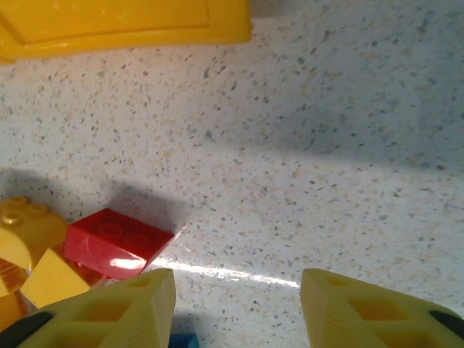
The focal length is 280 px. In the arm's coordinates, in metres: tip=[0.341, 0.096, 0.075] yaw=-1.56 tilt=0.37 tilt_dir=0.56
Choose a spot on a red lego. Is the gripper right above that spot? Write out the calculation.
Red lego: at (109, 242)
Where the gripper would land: (260, 222)
Error right in the image ≈ -0.074 m
Error up in the image ≈ -0.006 m
Image right, in the arm's axes = (cos(yaw), sin(yaw)) = (cos(-1.56), sin(-1.56)) = (0.011, -1.000)
Image up, in the arm's axes = (-sin(yaw), cos(yaw)) = (1.000, 0.011)
Move = error right * image right + error up * image up = -0.074 * (0.011, -1.000) + (-0.006) * (1.000, 0.011) = (-0.007, 0.074) m
New position = tip + move = (0.341, 0.096) + (-0.007, 0.074) = (0.334, 0.170) m
Distance to move = sqrt((-0.007)^2 + 0.074^2) = 0.074 m
Lined up (within 0.02 m)? 0.074 >= 0.02, so no
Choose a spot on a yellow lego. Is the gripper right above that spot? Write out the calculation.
Yellow lego: at (31, 228)
Where the gripper would land: (260, 222)
Error right in the image ≈ -0.131 m
Error up in the image ≈ -0.005 m
Image right, in the arm's axes = (cos(yaw), sin(yaw)) = (cos(-1.56), sin(-1.56)) = (0.011, -1.000)
Image up, in the arm's axes = (-sin(yaw), cos(yaw)) = (1.000, 0.011)
Move = error right * image right + error up * image up = -0.131 * (0.011, -1.000) + (-0.005) * (1.000, 0.011) = (-0.006, 0.131) m
New position = tip + move = (0.341, 0.096) + (-0.006, 0.131) = (0.335, 0.227) m
Distance to move = sqrt((-0.006)^2 + 0.131^2) = 0.131 m
Lined up (within 0.02 m)? 0.131 >= 0.02, so no
